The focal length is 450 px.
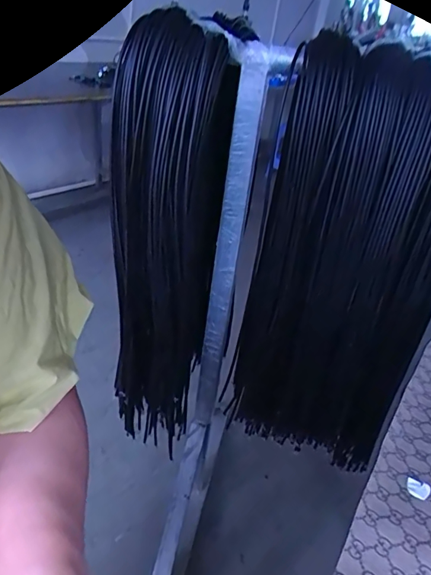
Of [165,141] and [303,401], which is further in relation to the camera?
[303,401]

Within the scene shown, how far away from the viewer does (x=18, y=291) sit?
0.826 ft

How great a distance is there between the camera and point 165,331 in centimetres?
73.1

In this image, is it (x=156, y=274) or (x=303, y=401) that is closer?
(x=156, y=274)

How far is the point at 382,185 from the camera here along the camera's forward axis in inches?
22.32

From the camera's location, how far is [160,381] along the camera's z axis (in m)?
0.788

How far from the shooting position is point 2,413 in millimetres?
263

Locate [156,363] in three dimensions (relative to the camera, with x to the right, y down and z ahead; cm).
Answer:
(-10.2, 13.1, 77.2)

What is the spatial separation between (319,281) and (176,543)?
663mm

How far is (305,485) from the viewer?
3.555ft

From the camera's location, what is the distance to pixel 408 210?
0.566 m

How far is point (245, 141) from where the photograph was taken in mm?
648

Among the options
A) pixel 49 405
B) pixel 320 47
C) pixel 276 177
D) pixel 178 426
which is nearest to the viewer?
pixel 49 405

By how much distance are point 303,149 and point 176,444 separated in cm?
61.9

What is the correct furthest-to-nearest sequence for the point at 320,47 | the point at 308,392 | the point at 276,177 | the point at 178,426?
1. the point at 178,426
2. the point at 308,392
3. the point at 276,177
4. the point at 320,47

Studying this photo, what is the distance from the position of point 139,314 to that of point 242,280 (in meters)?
0.180

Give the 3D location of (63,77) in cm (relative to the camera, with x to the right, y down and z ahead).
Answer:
(-20.7, -28.6, 60.9)

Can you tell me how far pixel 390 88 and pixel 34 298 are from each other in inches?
18.24

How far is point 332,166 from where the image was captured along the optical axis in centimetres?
57.3

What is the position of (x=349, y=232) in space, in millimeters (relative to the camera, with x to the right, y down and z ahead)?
(178, -74, 599)

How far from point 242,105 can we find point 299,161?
0.387 ft

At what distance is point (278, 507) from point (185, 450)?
1.020ft

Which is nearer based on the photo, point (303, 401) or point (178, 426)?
point (303, 401)
